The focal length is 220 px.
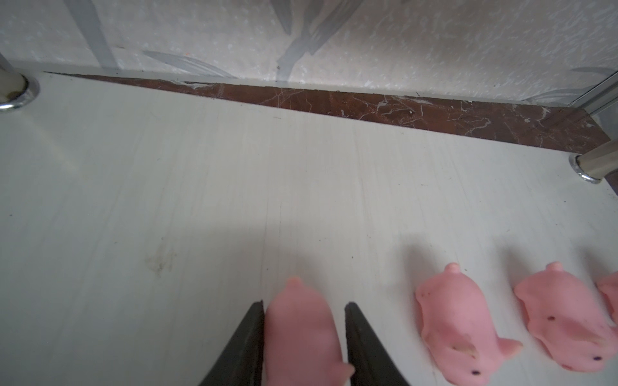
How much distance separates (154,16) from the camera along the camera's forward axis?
8.91 inches

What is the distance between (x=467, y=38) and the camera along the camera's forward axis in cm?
29.9

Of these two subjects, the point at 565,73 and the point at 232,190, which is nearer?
the point at 232,190

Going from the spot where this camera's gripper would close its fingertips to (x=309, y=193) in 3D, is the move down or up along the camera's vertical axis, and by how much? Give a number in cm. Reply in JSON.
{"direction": "up", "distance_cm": 5.0}

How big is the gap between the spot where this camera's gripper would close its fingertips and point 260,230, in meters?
0.049

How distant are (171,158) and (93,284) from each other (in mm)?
69

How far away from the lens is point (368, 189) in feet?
0.492

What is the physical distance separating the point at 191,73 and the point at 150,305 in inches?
10.49

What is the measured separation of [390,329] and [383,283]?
21 mm

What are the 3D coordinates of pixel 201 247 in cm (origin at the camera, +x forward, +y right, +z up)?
(11.3, -5.5, -2.7)

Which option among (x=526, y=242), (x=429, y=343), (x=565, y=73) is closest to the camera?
(x=429, y=343)

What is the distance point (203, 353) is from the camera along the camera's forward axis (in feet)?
0.308

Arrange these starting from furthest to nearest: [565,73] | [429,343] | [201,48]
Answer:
1. [565,73]
2. [201,48]
3. [429,343]

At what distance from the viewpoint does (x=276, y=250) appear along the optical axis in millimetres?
120

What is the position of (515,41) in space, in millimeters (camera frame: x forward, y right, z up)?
(314, 302, 205)

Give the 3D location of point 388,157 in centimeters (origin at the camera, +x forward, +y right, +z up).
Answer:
(16.7, 6.2, 2.5)

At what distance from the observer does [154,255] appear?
10.7 cm

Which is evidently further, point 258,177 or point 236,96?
point 236,96

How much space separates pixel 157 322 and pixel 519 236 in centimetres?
23.0

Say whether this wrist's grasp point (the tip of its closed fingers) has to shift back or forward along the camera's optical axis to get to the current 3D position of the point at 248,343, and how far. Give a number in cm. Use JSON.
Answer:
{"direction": "back", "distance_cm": 2.4}

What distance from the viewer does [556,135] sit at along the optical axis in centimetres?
35.1

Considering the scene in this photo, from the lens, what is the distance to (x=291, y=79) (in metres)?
0.305

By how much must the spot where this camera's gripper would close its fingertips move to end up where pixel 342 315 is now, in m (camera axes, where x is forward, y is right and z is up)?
(0.018, 0.019, -0.009)

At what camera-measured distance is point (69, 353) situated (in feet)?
0.282

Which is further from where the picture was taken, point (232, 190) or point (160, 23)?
point (160, 23)

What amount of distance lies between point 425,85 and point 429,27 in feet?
0.290
